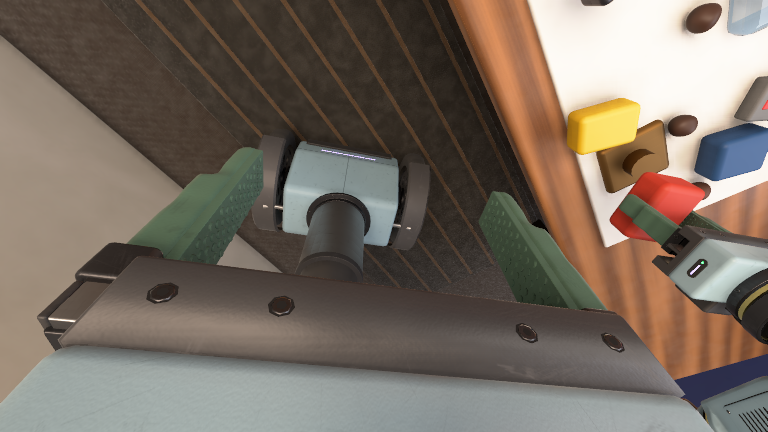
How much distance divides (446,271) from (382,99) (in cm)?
91.6

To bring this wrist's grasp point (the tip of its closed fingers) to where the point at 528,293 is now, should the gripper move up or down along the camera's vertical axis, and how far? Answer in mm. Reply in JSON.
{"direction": "down", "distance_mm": 42}

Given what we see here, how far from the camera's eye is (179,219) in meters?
0.09

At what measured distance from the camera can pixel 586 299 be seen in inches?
3.84

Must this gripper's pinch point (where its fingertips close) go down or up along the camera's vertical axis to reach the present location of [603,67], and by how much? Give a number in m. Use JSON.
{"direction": "up", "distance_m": 0.178}

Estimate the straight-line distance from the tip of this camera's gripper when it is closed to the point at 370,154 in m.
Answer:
0.93

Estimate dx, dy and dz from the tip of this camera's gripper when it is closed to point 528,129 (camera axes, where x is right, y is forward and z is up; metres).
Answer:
(0.212, 0.295, 0.112)

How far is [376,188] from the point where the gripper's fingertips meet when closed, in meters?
0.81

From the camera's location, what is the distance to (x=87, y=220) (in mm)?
923

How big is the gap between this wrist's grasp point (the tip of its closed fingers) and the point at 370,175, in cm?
83.9

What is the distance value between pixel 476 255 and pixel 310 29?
1187 mm

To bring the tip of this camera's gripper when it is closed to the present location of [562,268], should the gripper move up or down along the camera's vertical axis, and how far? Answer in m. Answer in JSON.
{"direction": "down", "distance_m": 0.032}

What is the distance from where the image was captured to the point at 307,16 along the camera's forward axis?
952mm

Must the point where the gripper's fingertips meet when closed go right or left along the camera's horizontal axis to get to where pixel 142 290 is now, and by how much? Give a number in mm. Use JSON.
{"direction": "left", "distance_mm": 41}

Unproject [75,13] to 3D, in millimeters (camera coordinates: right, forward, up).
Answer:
(-946, 942, 621)

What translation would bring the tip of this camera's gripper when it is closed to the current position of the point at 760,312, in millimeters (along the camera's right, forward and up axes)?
(292, 84, -88)

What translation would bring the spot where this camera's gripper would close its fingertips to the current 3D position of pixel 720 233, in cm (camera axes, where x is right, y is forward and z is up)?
(30.6, 12.6, -2.9)

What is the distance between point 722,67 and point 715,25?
2.37 inches

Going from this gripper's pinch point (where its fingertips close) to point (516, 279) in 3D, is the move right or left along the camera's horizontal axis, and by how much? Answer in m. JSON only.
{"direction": "right", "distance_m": 0.055}

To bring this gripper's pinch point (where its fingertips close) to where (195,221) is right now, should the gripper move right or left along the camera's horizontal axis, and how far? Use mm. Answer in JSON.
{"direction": "left", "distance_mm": 54}
